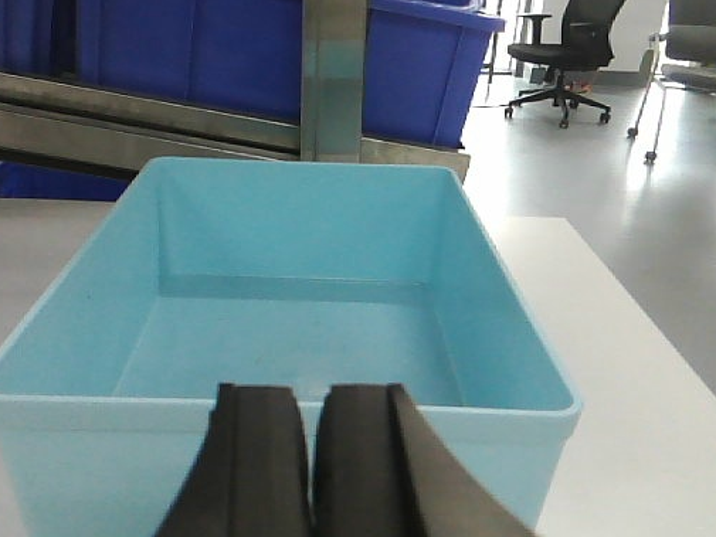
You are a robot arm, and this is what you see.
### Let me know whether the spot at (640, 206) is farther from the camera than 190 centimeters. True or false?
true

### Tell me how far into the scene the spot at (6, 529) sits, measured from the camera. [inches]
roughly 13.4 inches

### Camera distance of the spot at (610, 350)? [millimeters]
roughly 528 millimeters

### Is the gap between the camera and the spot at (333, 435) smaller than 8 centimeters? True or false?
false

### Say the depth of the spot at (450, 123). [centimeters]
roughly 81.1 centimeters

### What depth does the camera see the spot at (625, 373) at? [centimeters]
roughly 50.4 centimeters

